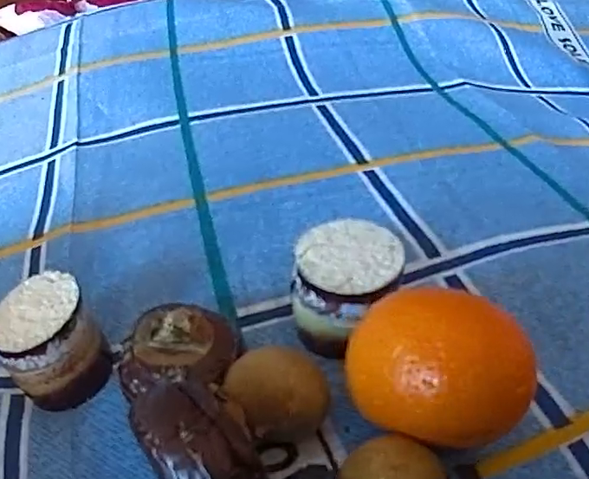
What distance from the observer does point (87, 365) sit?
0.15m

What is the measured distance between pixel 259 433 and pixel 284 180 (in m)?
0.14

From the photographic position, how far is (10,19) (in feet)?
6.35

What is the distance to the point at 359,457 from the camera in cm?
10.7

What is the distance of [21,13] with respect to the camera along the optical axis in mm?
1943

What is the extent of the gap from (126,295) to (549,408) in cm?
15.1

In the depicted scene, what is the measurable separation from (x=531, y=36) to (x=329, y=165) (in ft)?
0.81

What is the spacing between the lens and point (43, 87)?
32.4 centimetres

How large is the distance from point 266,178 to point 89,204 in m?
0.09

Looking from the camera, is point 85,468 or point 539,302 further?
point 539,302

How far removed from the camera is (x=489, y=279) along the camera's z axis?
18.0cm

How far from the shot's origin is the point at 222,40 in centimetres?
35.0

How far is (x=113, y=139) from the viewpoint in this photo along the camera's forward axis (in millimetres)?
286

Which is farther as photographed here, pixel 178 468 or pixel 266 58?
pixel 266 58

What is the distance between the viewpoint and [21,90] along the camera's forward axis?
1.060ft

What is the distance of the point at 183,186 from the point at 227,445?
166mm

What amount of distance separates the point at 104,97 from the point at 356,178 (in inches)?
6.92

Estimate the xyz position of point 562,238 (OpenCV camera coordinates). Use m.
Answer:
(0.107, -0.004, 0.196)

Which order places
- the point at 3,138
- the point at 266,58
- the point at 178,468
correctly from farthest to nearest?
the point at 266,58
the point at 3,138
the point at 178,468

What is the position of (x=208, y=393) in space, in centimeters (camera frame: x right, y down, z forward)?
(-1.9, 3.3, 11.1)

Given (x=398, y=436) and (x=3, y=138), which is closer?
(x=398, y=436)

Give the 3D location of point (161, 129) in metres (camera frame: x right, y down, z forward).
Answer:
(-0.075, -0.063, 0.289)

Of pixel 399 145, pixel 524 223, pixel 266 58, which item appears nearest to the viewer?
pixel 524 223
